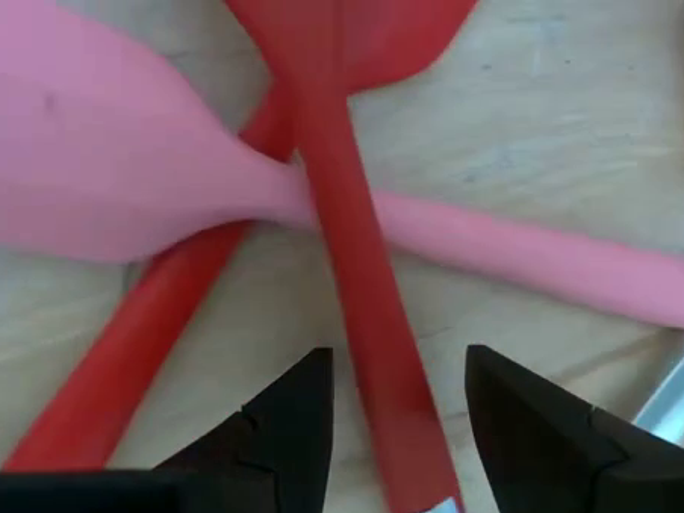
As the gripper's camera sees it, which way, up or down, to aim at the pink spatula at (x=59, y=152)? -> Up.
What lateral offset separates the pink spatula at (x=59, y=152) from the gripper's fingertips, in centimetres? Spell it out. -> Six centimetres left.
